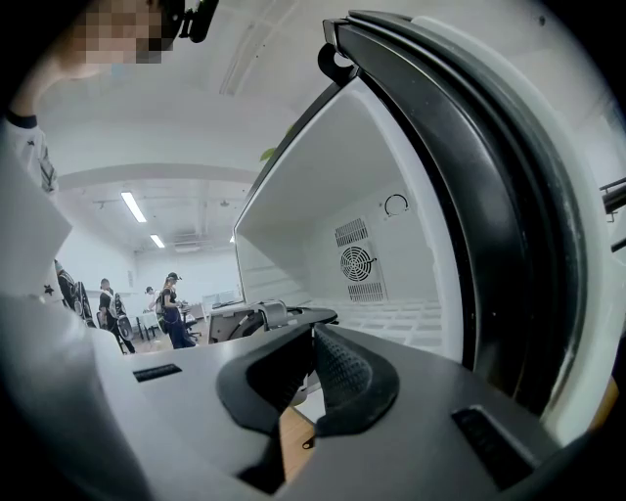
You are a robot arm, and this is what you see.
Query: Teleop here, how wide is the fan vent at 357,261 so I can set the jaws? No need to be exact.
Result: 7 centimetres
